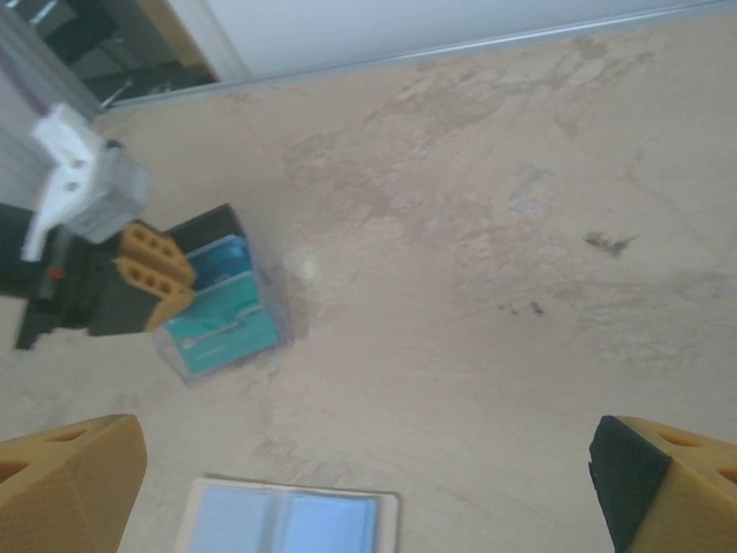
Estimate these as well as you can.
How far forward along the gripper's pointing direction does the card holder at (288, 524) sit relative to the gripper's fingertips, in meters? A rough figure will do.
approx. 0.13 m
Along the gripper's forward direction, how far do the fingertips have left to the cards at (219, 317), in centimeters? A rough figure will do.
approx. 26 cm
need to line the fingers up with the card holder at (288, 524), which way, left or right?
left
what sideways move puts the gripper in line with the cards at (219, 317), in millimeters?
128 mm left
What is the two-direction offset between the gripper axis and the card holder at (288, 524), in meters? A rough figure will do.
0.05 m left, then 0.22 m down
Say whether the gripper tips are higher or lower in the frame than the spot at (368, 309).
lower
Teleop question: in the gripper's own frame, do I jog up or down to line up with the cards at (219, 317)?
down
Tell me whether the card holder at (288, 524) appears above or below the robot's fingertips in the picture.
below
